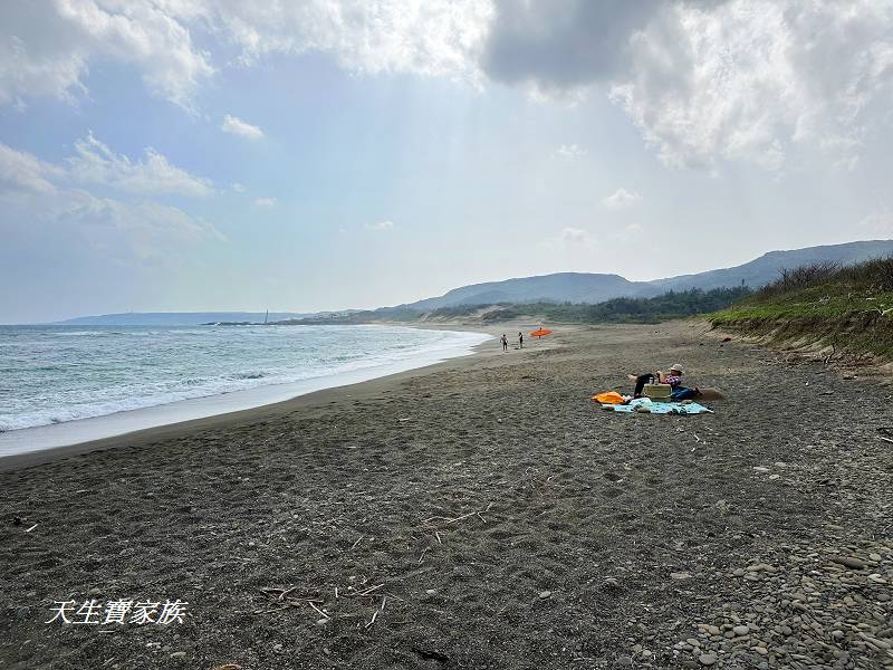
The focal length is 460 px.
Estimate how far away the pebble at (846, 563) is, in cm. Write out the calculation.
Edge pixels: (832, 560), (865, 565)
Actual size: about 29.0 cm
Size in the image = sqrt((865 - 832)^2 + (565 - 560)^2) = 33 px
Depth = focal length * actual size / size in the image = 460 * 29.0 / 33 = 404.2 cm
